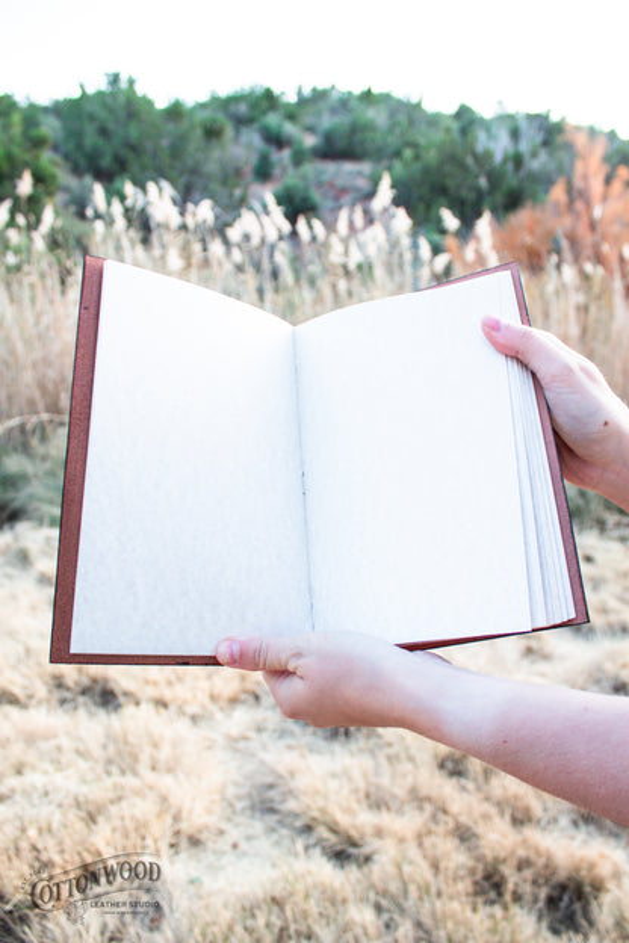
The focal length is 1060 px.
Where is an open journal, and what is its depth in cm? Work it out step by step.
Position in the image: (301, 472)
Edges: (65, 472), (560, 481)
Apparent span = √((560 - 65)² + (481 - 472)²) = 495 px
Real span ≈ 28.3 cm
Distance = focal length · real span / apparent span = 1060 · 28.3 / 495 = 60.6 cm
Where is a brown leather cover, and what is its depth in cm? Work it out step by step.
Position in the image: (77, 491)
Edges: (64, 496), (563, 491)
Apparent span = √((563 - 64)² + (496 - 491)²) = 499 px
Real span ≈ 27.3 cm
Distance = focal length · real span / apparent span = 1060 · 27.3 / 499 = 58.0 cm
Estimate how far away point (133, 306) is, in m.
0.61
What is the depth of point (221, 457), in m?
0.62
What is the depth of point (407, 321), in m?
0.63
